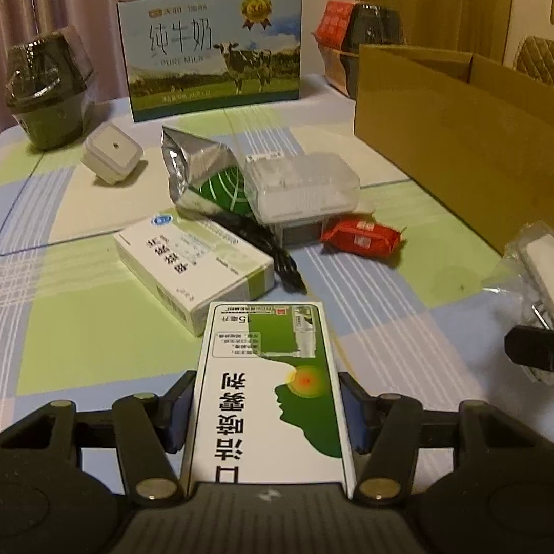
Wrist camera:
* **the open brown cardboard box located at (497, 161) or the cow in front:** the open brown cardboard box
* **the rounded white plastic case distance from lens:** 376 mm
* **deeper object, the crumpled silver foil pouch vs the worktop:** the crumpled silver foil pouch
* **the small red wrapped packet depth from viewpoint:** 290 mm
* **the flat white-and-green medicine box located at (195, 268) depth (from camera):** 259 mm
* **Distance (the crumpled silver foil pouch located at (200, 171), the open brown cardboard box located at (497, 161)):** 261 mm
